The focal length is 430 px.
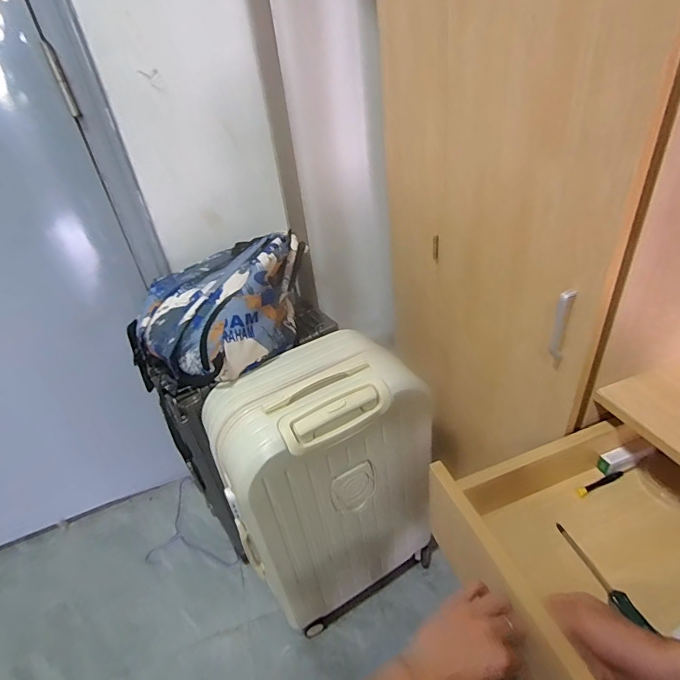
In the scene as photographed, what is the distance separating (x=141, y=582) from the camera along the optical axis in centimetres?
121.9

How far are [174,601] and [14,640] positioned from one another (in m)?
0.421

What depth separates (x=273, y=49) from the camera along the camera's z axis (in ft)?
2.732

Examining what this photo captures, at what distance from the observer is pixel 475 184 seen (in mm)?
697

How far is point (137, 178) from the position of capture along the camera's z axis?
0.993 meters

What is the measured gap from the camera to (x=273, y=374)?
2.772 feet

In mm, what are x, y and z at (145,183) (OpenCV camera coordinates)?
(-457, -368, 1002)

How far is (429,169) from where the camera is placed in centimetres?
81.8

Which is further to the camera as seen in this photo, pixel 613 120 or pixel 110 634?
pixel 110 634

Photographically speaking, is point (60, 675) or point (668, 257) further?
point (60, 675)

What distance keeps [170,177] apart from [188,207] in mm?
76

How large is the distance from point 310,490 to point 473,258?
51.5 centimetres

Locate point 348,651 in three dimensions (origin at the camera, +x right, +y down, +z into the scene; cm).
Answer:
(2.1, 72.7, 99.5)

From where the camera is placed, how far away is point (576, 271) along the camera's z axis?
53.7 centimetres

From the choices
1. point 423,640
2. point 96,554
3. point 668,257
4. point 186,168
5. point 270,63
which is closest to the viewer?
point 423,640

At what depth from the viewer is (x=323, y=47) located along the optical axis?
0.986 metres

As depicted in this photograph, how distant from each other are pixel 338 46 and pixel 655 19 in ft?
2.583

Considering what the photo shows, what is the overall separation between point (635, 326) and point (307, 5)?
0.933 meters

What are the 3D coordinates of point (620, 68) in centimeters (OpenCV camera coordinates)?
(27.1, -26.2, 41.2)

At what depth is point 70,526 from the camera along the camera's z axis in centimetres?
137.1

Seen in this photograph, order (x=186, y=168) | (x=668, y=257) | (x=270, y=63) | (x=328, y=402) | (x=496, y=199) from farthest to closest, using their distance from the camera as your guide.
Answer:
1. (x=186, y=168)
2. (x=270, y=63)
3. (x=328, y=402)
4. (x=496, y=199)
5. (x=668, y=257)

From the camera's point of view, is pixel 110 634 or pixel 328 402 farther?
pixel 110 634

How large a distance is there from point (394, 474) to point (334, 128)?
33.38 inches
